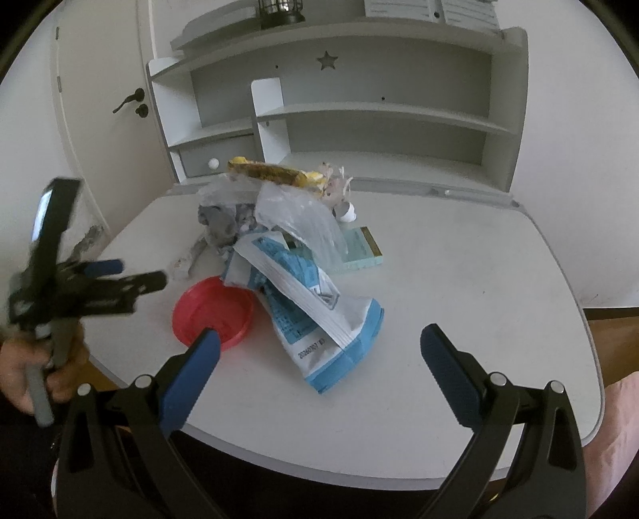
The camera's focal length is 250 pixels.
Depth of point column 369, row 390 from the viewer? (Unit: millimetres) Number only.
164
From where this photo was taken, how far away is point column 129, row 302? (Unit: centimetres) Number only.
14.1
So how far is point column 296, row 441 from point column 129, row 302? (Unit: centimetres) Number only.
15.9
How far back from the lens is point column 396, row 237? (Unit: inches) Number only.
11.4
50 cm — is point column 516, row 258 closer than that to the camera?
yes
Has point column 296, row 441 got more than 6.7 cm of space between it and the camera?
yes
